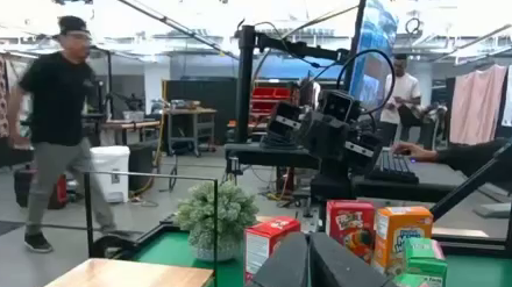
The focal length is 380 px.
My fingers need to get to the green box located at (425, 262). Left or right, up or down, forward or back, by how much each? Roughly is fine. Move 15 centimetres right, 16 centimetres down and 25 centimetres forward.
